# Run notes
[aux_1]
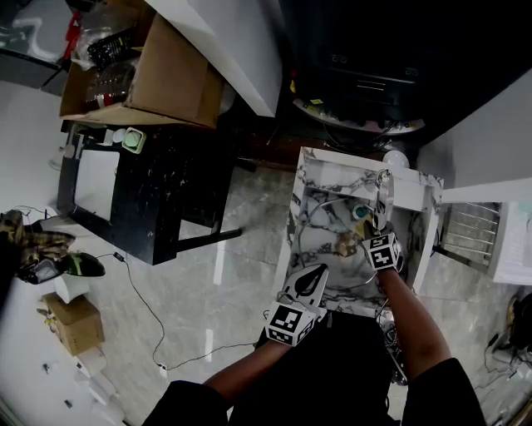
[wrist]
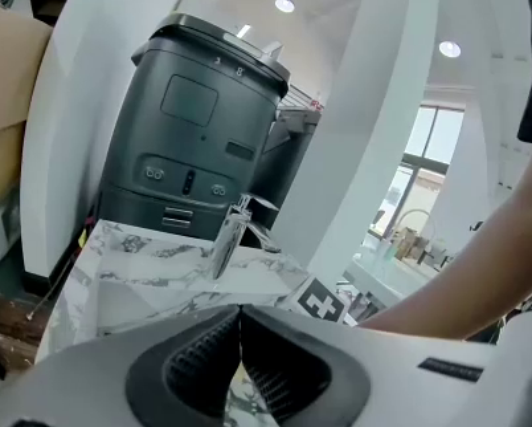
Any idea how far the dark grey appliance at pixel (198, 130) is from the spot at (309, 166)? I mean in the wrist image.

38.8 centimeters

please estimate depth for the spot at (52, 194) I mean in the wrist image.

39.2 centimeters

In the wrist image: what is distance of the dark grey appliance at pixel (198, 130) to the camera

57.1 centimeters

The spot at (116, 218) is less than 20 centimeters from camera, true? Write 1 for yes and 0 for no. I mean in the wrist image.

0

